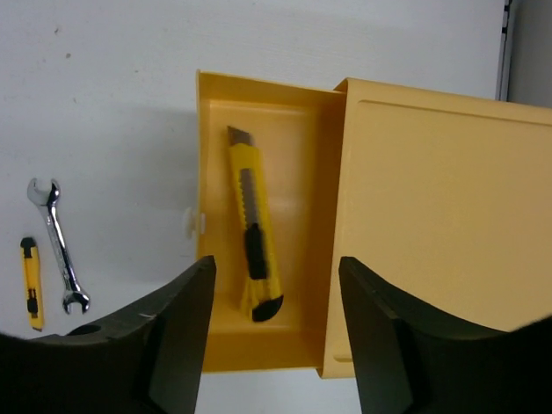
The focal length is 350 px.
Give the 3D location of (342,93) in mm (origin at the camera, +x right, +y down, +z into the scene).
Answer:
(41, -70, 212)

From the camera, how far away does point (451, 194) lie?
8.86 inches

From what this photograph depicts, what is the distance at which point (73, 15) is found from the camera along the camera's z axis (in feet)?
1.226

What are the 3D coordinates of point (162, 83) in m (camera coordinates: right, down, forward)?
(-0.129, -0.141, 0.393)

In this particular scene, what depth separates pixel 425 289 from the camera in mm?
227

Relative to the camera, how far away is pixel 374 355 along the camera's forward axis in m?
0.095

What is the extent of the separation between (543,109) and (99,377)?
0.292 metres

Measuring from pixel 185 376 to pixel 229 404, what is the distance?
1.274ft

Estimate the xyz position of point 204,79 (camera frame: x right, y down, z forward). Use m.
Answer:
(-0.043, -0.076, 0.207)

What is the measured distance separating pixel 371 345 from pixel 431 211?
0.150 meters

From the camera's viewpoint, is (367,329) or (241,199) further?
(241,199)

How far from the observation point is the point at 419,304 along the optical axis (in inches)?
3.56

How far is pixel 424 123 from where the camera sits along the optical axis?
0.714 ft

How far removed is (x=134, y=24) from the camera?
384 mm

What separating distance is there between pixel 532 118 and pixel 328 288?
7.11 inches

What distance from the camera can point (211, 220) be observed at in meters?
0.250

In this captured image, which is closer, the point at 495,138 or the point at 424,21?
the point at 495,138

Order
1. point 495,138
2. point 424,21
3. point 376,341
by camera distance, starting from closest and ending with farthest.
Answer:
point 376,341 < point 495,138 < point 424,21

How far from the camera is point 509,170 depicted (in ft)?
0.761

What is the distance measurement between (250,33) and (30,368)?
42.6cm

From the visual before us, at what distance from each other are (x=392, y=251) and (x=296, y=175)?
89 mm

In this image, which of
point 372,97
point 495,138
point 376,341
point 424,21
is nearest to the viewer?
point 376,341

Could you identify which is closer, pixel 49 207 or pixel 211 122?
pixel 211 122
